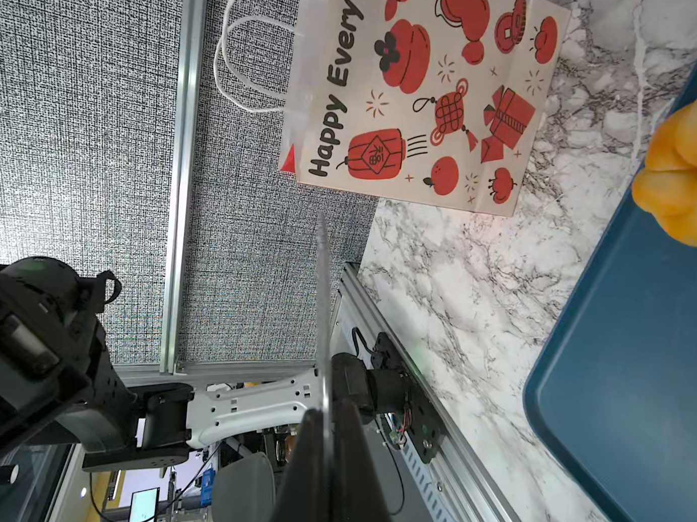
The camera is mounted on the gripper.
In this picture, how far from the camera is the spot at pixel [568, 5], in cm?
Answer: Approx. 36 cm
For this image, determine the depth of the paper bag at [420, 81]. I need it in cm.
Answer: Approx. 31 cm
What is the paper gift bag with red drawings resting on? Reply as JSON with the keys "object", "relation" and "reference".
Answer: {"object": "paper gift bag", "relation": "on", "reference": "marble-patterned table"}
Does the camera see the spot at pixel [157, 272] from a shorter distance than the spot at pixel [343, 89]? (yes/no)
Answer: No
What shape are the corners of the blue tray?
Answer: Rounded
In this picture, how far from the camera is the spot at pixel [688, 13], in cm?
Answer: Approx. 27 cm
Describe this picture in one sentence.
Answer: A wrist camera looks at a marble-patterned table holding a paper bag with red festive drawings and a blue tray with a yellow object at the edge of view, with a robot arm and a grey fabric partition nearby.
